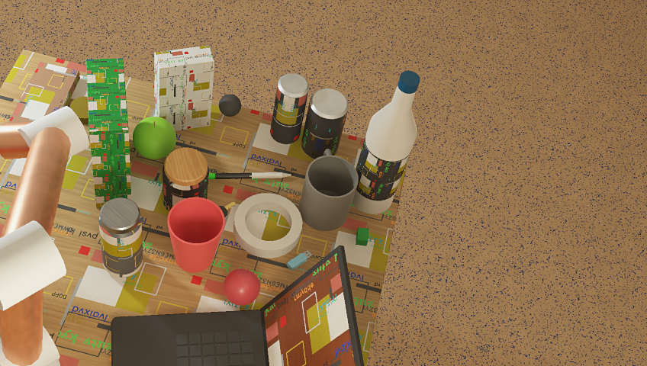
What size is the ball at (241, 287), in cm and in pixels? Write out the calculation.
Actual span: about 5.5 cm
Opposite edges: (241, 268), (241, 305)
Span in the image = 305 - 268 = 37 px
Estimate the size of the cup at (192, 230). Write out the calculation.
Actual span: about 11.5 cm
Opposite edges: (180, 267), (203, 198)
Span in the image = sqrt((203 - 180)^2 + (267 - 198)^2) = 73 px
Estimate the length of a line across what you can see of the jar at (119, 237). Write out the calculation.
Actual span: about 5.7 cm
Opposite edges: (101, 238), (141, 236)
Span in the image = sqrt((141 - 101)^2 + (238 - 236)^2) = 40 px
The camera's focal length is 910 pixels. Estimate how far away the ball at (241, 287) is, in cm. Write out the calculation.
Depth = focal length * actual span / span in the image = 910 * 5.5 / 37 = 135.3 cm
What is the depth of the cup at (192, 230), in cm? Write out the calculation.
Depth = focal length * actual span / span in the image = 910 * 11.5 / 73 = 143.4 cm
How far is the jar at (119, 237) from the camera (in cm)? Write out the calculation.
Depth = focal length * actual span / span in the image = 910 * 5.7 / 40 = 129.7 cm
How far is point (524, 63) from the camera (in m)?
3.121
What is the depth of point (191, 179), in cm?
139.8
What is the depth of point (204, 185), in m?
1.431
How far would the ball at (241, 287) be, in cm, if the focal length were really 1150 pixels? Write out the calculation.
Depth = focal length * actual span / span in the image = 1150 * 5.5 / 37 = 170.9 cm
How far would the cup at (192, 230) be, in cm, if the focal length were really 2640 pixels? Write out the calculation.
Depth = focal length * actual span / span in the image = 2640 * 11.5 / 73 = 415.9 cm
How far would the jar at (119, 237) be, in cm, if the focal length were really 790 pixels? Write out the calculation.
Depth = focal length * actual span / span in the image = 790 * 5.7 / 40 = 112.6 cm
